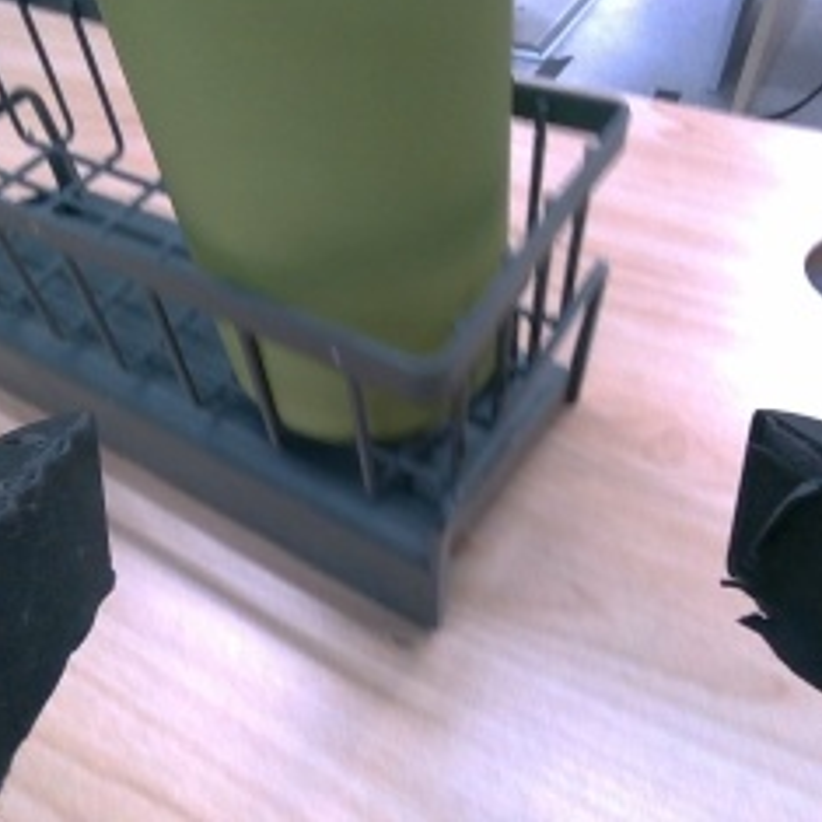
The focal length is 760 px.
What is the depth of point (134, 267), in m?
0.156
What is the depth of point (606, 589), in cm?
20.6
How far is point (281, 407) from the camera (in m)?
0.183
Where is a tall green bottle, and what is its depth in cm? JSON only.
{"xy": [323, 89], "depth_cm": 11.5}
